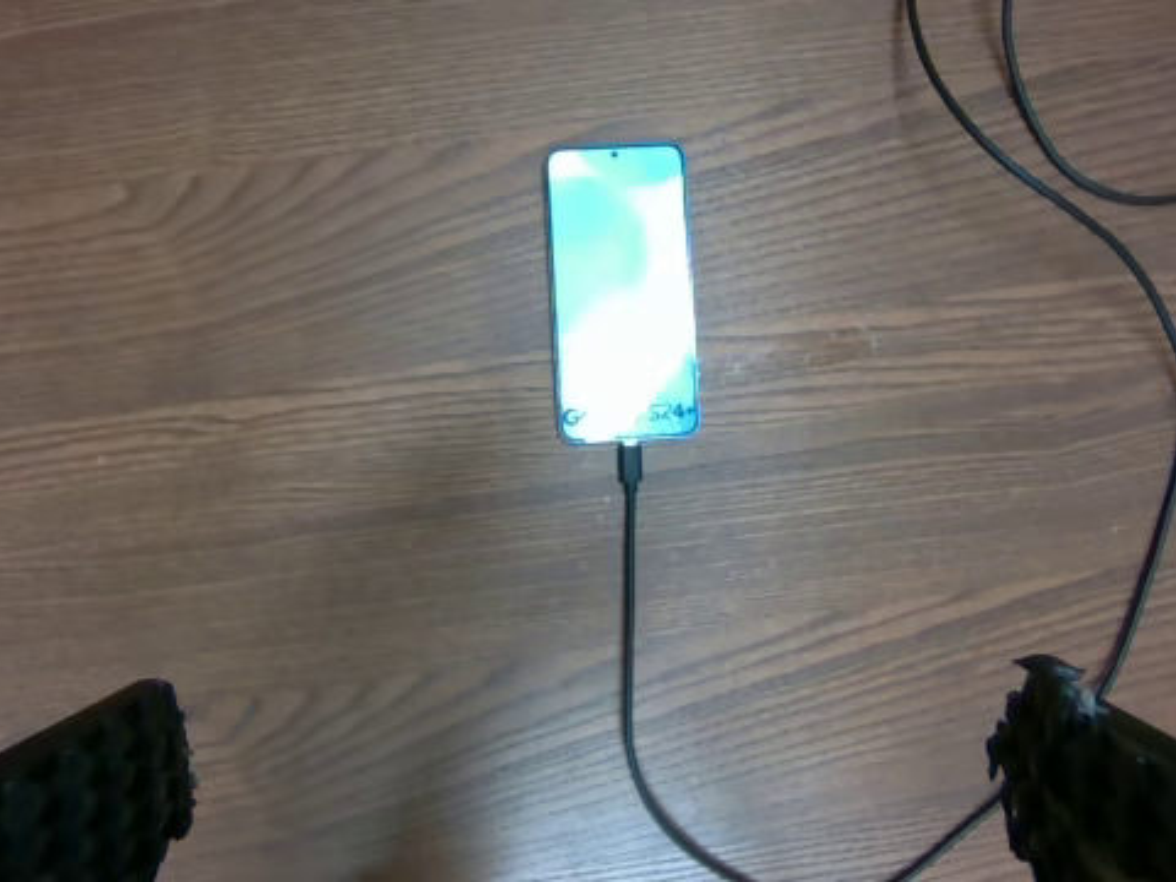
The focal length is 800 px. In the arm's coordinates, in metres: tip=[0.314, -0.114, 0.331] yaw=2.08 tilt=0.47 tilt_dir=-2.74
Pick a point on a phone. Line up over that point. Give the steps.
Phone: at (625, 295)
Spot straight below the gripper: (531, 512)
Offset right in the image: about 0.048 m
Offset up in the image: about 0.116 m
Image right, in the arm's axes = (cos(yaw), sin(yaw)) = (cos(2.08), sin(2.08)) = (-0.487, 0.873)
Image up, in the arm's axes = (-sin(yaw), cos(yaw)) = (-0.873, -0.487)
Move = offset right * image right + offset up * image up = 0.048 * (-0.487, 0.873) + 0.116 * (-0.873, -0.487) = (-0.125, -0.015) m
New position = tip + move = (0.314, -0.114) + (-0.125, -0.015) = (0.189, -0.129) m
Length of the move = sqrt((-0.125)^2 + (-0.015)^2) = 0.126 m
Lined up already (within 0.02 m)? 0.126 >= 0.02, so no
